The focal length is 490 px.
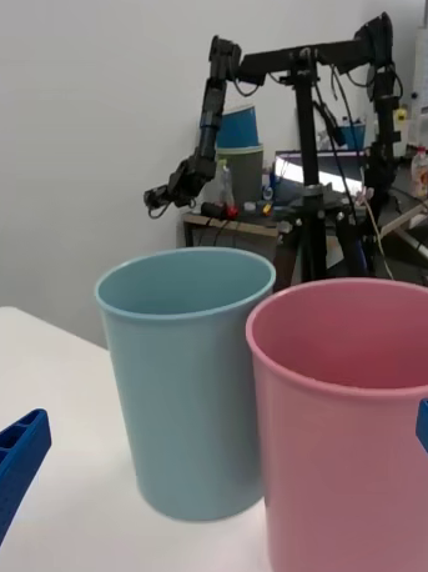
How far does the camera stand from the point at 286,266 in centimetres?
93.6

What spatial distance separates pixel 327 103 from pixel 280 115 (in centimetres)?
41.3

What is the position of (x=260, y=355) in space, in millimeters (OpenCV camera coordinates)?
(30, 44, 313)

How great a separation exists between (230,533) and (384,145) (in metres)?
0.757

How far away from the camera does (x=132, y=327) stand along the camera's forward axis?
0.388 m

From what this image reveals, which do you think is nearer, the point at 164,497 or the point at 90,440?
the point at 164,497

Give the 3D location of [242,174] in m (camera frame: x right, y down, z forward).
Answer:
(0.117, -0.454, 1.982)

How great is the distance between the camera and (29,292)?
1584 mm

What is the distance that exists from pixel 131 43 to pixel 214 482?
1629 millimetres

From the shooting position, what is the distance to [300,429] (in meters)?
0.301

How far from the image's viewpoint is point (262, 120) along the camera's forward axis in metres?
2.319

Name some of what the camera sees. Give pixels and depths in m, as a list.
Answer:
- light blue bin [192,396]: 0.407 m
- pink bin [368,451]: 0.282 m

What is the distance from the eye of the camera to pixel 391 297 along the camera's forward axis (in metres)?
0.393

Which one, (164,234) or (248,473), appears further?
(164,234)

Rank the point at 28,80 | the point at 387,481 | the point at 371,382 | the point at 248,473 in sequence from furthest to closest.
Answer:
the point at 28,80 > the point at 248,473 > the point at 371,382 > the point at 387,481

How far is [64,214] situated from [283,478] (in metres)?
1.445

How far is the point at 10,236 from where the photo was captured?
150.2 cm

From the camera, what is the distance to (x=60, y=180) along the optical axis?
5.208 feet
